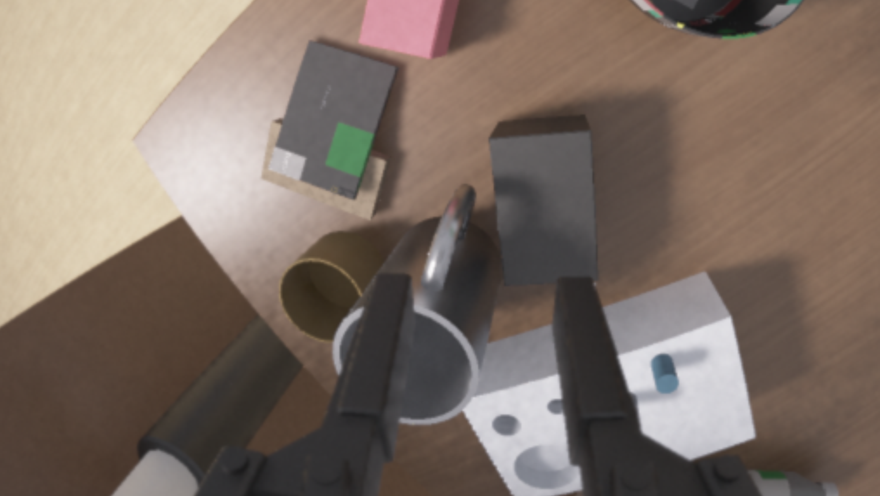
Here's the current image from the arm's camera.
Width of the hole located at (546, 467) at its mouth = 40 mm
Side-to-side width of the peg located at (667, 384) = 12 mm
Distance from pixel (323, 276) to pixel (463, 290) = 131 mm
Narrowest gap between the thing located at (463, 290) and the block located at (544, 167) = 7 mm
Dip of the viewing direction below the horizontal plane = 64 degrees
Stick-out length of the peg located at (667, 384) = 19 mm
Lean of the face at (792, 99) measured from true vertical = 90 degrees
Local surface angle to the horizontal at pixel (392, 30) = 0 degrees
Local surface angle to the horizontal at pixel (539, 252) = 0 degrees
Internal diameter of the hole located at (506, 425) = 17 mm
